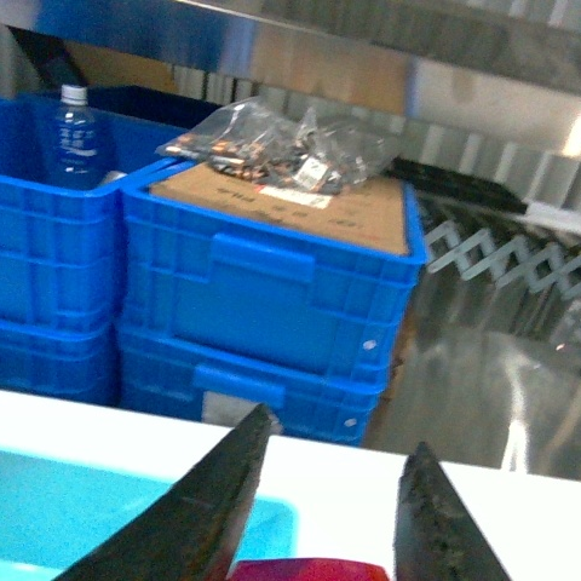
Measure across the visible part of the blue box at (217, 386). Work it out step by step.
Actual span ≈ 29.3 cm
Edges: (121, 365), (368, 420)
Apparent span = √((368 - 121)² + (420 - 365)²) = 253 px
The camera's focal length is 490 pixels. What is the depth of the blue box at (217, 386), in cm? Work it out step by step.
Distance from the camera = focal length · actual span / apparent span = 490 · 29.3 / 253 = 56.7 cm
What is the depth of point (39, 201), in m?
0.442
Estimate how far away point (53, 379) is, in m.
0.527
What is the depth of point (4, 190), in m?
0.438
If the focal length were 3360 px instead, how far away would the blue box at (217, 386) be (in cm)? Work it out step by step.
Distance from the camera = focal length · actual span / apparent span = 3360 · 29.3 / 253 = 389.1 cm
